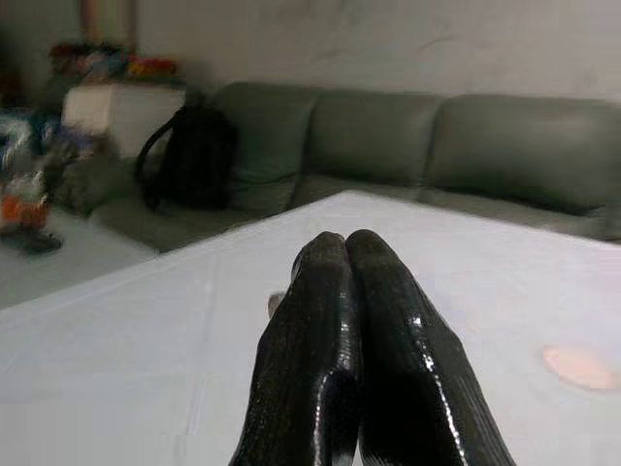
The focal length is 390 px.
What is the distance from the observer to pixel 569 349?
31.2cm

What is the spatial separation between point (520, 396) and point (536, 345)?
7.4 cm

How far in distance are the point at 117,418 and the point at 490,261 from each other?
0.423 metres

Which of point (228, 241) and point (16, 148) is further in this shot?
point (16, 148)

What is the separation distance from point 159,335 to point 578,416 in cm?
28.6

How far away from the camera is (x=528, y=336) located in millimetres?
326

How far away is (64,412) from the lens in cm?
21.8

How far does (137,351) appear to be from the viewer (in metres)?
0.273

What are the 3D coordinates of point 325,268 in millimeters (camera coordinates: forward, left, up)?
(70, -2, -7)

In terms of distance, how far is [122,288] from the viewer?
35.4cm

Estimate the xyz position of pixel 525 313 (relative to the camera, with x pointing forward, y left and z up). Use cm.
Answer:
(36.3, -19.8, -7.8)

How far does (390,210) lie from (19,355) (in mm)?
635

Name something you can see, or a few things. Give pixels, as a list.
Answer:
- keys (275, 305)

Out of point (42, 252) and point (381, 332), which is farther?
point (42, 252)

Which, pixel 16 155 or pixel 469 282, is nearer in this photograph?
pixel 469 282

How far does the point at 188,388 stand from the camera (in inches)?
9.52

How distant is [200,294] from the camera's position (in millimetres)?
355

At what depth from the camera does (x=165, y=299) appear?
342 mm
